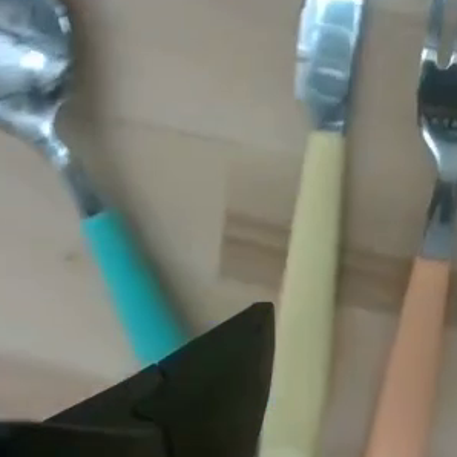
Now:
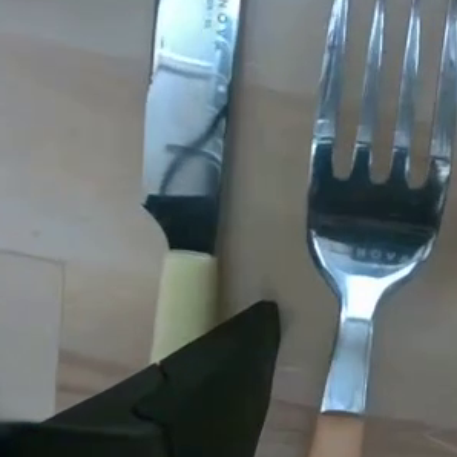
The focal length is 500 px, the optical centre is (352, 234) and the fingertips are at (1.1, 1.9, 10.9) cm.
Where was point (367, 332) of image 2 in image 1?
[456, 194]
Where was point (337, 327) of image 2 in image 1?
[434, 189]
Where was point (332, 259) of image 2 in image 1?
[432, 139]
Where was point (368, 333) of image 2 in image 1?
out of view
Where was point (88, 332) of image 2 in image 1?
[249, 197]
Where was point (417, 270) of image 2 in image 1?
out of view
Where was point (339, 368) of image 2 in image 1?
[432, 224]
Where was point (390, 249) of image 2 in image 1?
out of view
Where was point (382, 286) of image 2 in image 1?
out of view
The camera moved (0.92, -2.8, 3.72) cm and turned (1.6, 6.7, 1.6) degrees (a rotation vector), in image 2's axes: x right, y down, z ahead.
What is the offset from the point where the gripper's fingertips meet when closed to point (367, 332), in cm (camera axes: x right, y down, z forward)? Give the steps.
Match in image 1: (456, 194)
Lens distortion: small
Without the rotation = (456, 194) rotated by (-1.6, -6.7, -1.6) degrees = (395, 207)
Shift in y = 207 - 332 = -125 px
Pixels from centre = 207 - 234 = -27 px
Depth = (focal length * move down - pixels from centre * move ahead) / shift = (500 * (-2.8) - (-27) * 3.72) / (-125) = (-1400 - (-100.44)) / (-125) = -1299.56 / (-125) = 10.4 cm
Right of the camera = (x - centre x) * depth / focal length = (367 - 352) * 10.4 / 500 = 0.3 cm
Down from the camera = (y - centre y) * depth / focal length = (332 - 234) * 10.4 / 500 = 2.0 cm
From the fingertips = (right, down, depth) - fingertips = (0.3, 2.0, 10.4) - (1.1, 1.9, 10.9) = (-0.8, 0.1, -0.5) cm
Between the fingers? yes
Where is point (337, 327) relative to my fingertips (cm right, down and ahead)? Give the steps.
Match in image 1: (434, 189)
Lens distortion: small
Without the rotation = (434, 189) rotated by (-1.6, -6.7, -1.6) degrees = (374, 202)
Shift in y = 202 - 327 = -125 px
Pixels from centre = 202 - 234 = -32 px
Depth = (focal length * move down - pixels from centre * move ahead) / shift = (500 * (-2.8) - (-32) * 3.72) / (-125) = (-1400 - (-119.04)) / (-125) = -1280.96 / (-125) = 10.2 cm
Right of the camera = (x - centre x) * depth / focal length = (337 - 352) * 10.2 / 500 = -0.3 cm
Down from the camera = (y - centre y) * depth / focal length = (327 - 234) * 10.2 / 500 = 1.9 cm
From the fingertips = (right, down, depth) - fingertips = (-0.3, 1.9, 10.2) - (1.1, 1.9, 10.9) = (-1.4, 0.0, -0.7) cm
Between the fingers? yes
